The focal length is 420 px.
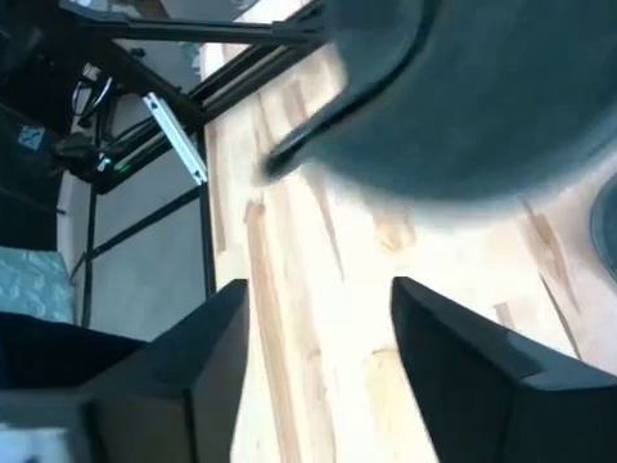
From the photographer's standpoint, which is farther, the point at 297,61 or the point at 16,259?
the point at 16,259

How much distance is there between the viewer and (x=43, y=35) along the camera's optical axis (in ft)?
1.631

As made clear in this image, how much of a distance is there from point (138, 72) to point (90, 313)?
2016 mm

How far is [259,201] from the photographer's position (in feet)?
1.866

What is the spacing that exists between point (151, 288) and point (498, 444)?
2.101 m

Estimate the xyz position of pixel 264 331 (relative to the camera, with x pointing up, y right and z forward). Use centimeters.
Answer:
(-11.9, -5.3, 49.7)

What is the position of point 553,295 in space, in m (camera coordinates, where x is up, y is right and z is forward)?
(-0.052, 0.200, 0.351)

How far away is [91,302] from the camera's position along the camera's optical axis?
7.370 ft

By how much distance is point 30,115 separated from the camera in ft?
8.691

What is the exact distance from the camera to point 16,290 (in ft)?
6.915

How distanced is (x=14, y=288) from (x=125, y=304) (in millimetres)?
612

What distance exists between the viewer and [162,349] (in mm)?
68

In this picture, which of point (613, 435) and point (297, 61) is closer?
point (613, 435)

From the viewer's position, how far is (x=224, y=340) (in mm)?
77

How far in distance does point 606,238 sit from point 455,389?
32.1cm

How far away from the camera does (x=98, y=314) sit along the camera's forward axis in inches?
85.97

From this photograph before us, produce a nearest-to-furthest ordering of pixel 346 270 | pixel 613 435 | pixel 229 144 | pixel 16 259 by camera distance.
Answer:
pixel 613 435
pixel 346 270
pixel 229 144
pixel 16 259

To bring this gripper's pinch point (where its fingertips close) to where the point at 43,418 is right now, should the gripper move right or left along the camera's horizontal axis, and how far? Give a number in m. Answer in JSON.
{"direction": "left", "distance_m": 0.027}

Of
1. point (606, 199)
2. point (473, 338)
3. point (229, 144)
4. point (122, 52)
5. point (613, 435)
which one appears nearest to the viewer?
point (613, 435)

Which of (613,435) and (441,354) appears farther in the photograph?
(441,354)

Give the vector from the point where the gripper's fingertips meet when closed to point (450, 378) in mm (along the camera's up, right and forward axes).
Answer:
(-9, 20, -33)

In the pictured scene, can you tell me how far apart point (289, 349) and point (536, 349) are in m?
0.421

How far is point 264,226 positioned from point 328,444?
0.875 feet

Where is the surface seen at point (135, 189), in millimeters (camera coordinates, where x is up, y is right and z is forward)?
(242, -1004, 2376)

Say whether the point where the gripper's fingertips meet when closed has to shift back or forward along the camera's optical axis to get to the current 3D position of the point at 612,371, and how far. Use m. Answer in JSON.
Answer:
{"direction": "forward", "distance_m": 0.207}

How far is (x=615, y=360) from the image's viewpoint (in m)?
0.318

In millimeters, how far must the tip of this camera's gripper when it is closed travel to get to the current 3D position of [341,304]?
350
